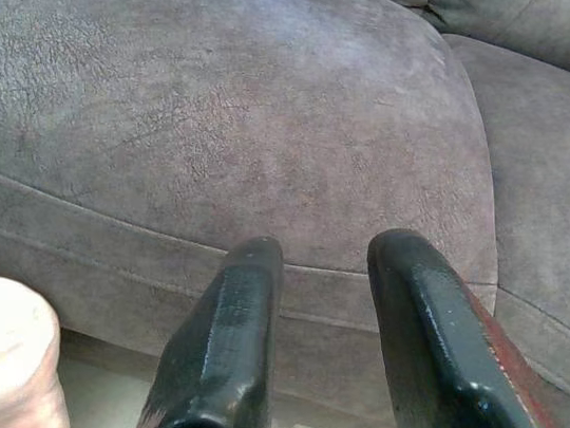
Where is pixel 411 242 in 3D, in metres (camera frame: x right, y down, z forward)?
(0.026, 0.006, 0.086)

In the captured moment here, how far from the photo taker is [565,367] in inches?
12.17

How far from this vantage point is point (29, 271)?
285 millimetres

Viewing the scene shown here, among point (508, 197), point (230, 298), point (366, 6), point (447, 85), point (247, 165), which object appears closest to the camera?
point (230, 298)

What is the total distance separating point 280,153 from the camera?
27.7cm

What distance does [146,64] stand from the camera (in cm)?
27.4

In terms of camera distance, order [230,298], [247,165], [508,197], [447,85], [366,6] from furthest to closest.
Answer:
[366,6] > [447,85] > [508,197] > [247,165] > [230,298]

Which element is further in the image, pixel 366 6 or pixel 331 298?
pixel 366 6

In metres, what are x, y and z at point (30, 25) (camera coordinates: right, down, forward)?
(-0.161, -0.118, 0.267)

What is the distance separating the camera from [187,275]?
279 millimetres

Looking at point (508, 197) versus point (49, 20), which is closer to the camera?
point (49, 20)

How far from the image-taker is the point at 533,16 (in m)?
0.610

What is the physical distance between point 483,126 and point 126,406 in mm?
533

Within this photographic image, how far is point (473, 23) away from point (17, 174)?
63.6 centimetres

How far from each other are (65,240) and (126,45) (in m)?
0.131

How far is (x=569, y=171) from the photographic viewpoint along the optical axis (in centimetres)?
37.5

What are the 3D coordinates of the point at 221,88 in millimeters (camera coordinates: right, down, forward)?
(-43, -84, 283)

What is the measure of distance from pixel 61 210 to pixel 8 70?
3.45 inches

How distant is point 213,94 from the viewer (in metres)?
0.278

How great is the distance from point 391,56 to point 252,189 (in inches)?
8.13

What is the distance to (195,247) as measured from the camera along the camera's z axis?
0.268 meters

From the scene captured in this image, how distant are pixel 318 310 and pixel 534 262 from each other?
172 mm

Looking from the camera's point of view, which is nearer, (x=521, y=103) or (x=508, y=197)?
(x=508, y=197)
